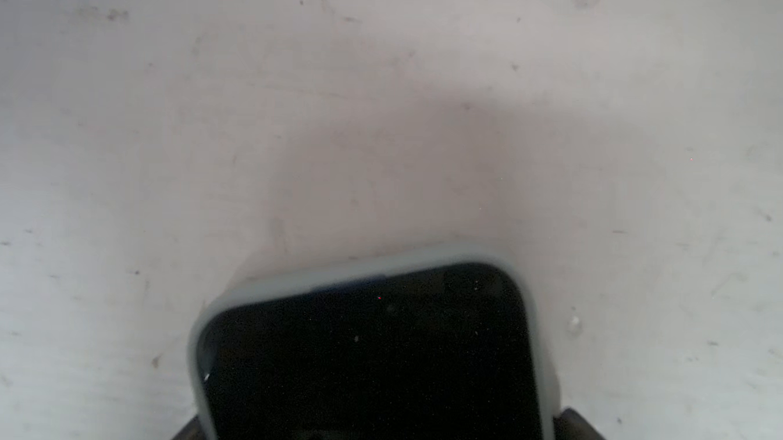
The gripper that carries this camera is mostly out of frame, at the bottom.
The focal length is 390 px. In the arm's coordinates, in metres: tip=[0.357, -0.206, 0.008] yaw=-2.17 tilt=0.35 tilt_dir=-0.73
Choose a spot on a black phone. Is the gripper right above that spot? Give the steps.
Black phone: at (377, 396)
Where the gripper would land: (383, 428)
Error right in the picture: about -0.002 m
Error up in the picture: about 0.015 m
Picture right, in the arm's axes = (cos(yaw), sin(yaw)) = (cos(-2.17), sin(-2.17)) = (-0.564, -0.826)
Picture up, in the arm's axes = (-sin(yaw), cos(yaw)) = (0.826, -0.564)
Move = error right * picture right + error up * picture up = -0.002 * (-0.564, -0.826) + 0.015 * (0.826, -0.564) = (0.014, -0.007) m
Target = tip + move = (0.357, -0.206) + (0.014, -0.007) = (0.371, -0.213) m
Length of the move = sqrt(0.014^2 + (-0.007)^2) = 0.016 m
Lined up (within 0.02 m)? 0.016 < 0.02, so yes
